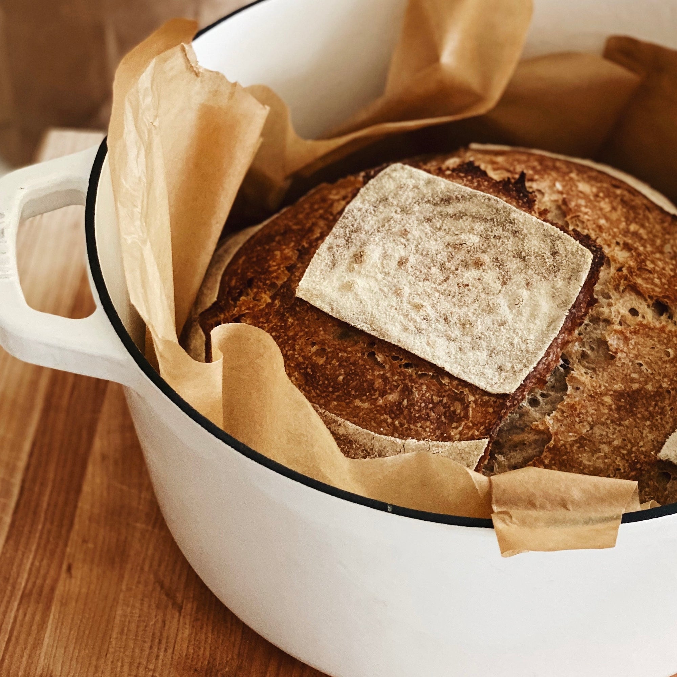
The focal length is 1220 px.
Q1. In this picture, how far from the camera is the floured square patch on loaf in millimetres?
A1. 450

